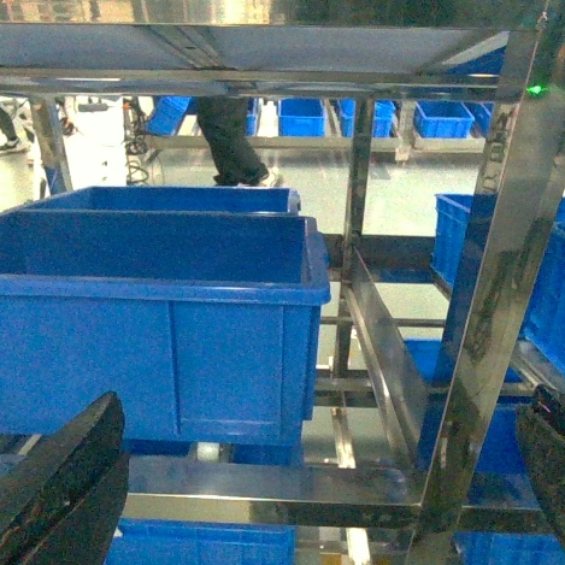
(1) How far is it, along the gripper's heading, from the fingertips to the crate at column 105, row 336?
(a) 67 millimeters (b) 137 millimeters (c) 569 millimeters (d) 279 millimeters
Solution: d
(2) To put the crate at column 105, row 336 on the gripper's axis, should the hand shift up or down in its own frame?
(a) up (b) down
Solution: b
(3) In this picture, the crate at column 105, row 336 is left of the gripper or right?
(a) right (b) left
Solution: b
